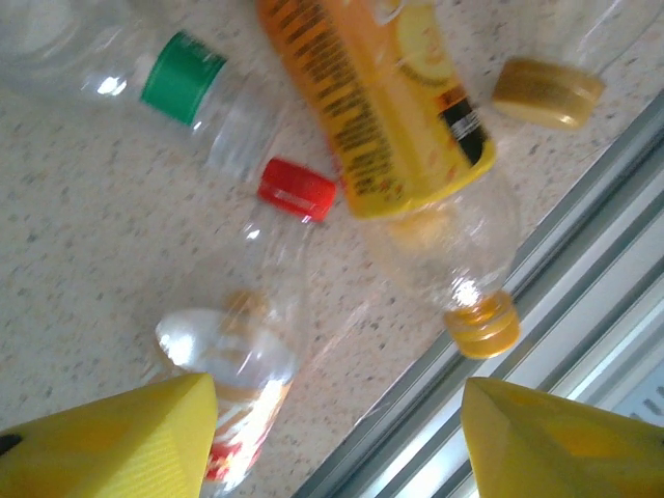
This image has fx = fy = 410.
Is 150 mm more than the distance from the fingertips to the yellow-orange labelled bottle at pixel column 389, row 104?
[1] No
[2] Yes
[2]
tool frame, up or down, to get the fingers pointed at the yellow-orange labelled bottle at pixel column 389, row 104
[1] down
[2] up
[2]
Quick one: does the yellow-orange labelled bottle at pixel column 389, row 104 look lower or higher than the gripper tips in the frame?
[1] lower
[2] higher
[2]
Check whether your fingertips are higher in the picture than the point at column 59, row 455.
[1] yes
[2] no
[1]
